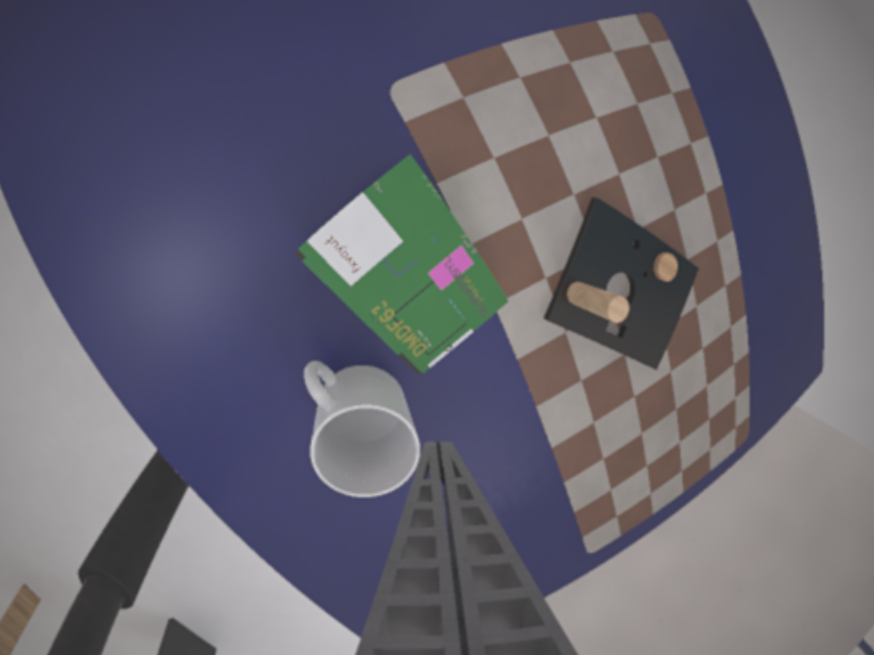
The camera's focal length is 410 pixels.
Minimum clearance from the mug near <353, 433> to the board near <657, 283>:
142mm
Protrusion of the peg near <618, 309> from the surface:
64mm
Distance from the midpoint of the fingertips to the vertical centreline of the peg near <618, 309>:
167mm
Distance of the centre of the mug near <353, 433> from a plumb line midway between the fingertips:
80mm
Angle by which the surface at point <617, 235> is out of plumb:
90°
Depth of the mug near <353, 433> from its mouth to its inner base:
76mm
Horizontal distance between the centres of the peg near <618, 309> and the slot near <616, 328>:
61mm
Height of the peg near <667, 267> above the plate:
6mm
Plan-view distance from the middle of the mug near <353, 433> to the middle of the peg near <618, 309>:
217mm
